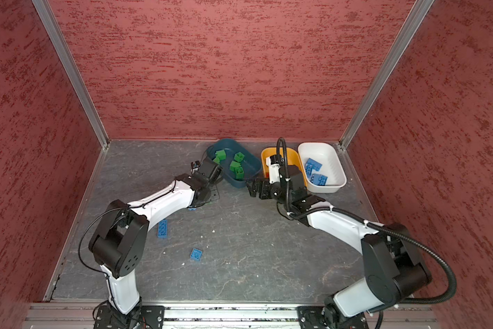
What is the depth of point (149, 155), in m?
1.187
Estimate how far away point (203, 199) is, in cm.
70.9
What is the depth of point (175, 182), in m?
0.649
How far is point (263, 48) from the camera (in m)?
0.902
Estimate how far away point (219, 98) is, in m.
1.074
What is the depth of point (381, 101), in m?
1.013
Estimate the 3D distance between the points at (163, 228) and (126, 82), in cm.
60.5
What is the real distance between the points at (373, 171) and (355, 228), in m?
0.665
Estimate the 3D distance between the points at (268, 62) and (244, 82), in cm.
11.8
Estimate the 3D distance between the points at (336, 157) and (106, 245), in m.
0.975
